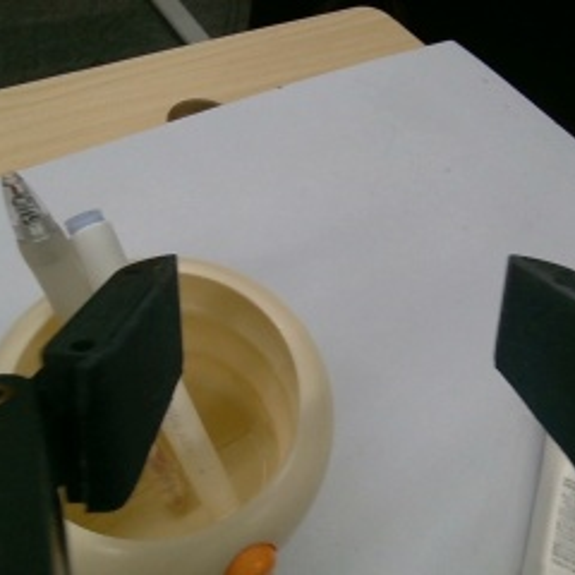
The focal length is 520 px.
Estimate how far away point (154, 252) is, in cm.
28.1
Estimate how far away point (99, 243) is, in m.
0.130
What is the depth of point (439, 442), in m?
0.255
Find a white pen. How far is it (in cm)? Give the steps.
Position in the image: (44, 245)
Edges: (22, 254), (64, 232)
Size in the image = √((64 - 22)² + (254 - 232)²) = 47 px
Real size ≈ 1.2 cm
Distance = focal length × real size / size in the image = 520 × 1.2 / 47 = 13.3 cm
